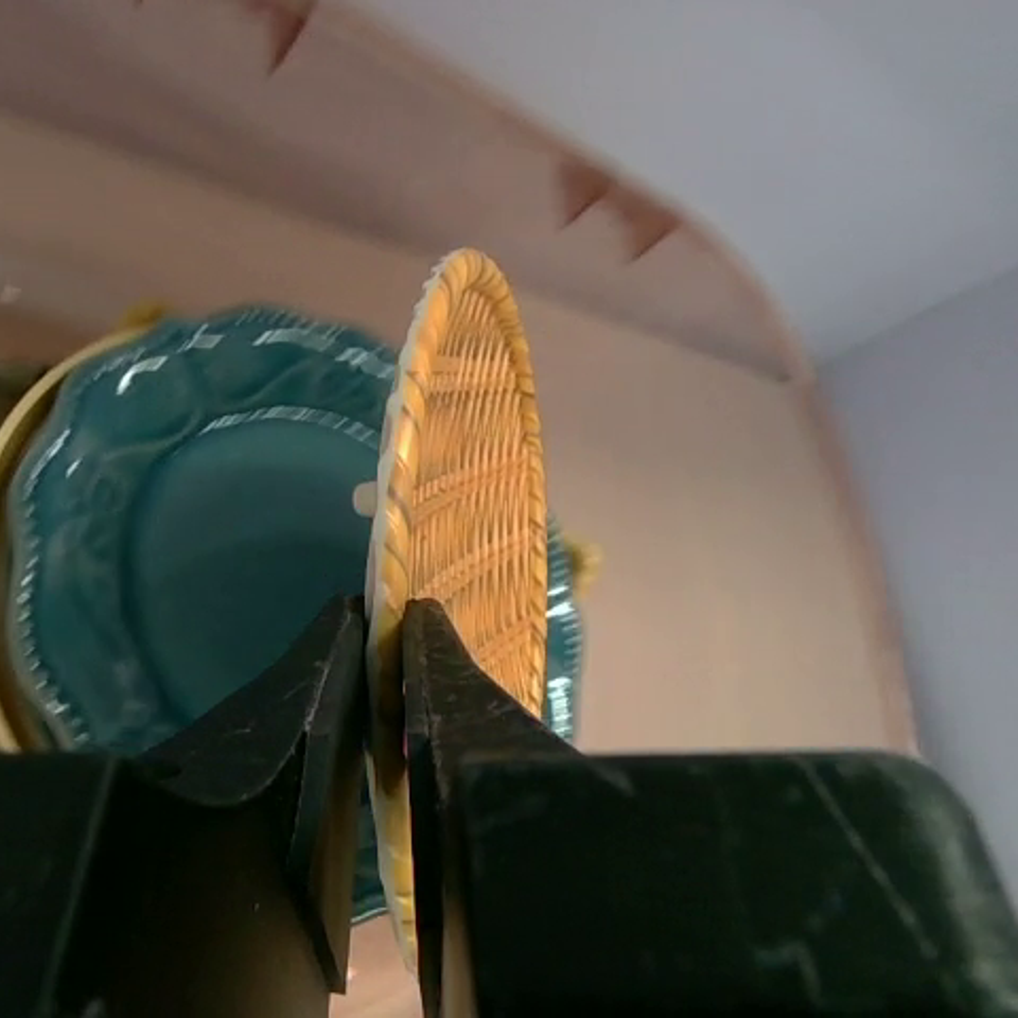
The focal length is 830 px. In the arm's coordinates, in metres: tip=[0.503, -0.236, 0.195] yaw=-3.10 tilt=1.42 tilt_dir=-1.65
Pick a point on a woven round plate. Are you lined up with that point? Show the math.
Woven round plate: pixel (461, 520)
Where the gripper would land if lowered vertically: (76, 770)
Offset right in the picture ≈ 0.023 m
Offset up in the picture ≈ 0.028 m
Picture right, in the arm's axes = (cos(yaw), sin(yaw)) = (cos(-3.10), sin(-3.10)) = (-0.999, -0.042)
Picture up, in the arm's axes = (-sin(yaw), cos(yaw)) = (0.042, -0.999)
Move = offset right * picture right + offset up * picture up = 0.023 * (-0.999, -0.042) + 0.028 * (0.042, -0.999) = (-0.022, -0.029) m
New position = tip + move = (0.503, -0.236) + (-0.022, -0.029) = (0.481, -0.265) m
Length of the move = sqrt((-0.022)^2 + (-0.029)^2) = 0.036 m
Lined up (within 0.02 m)? 0.036 >= 0.02, so no
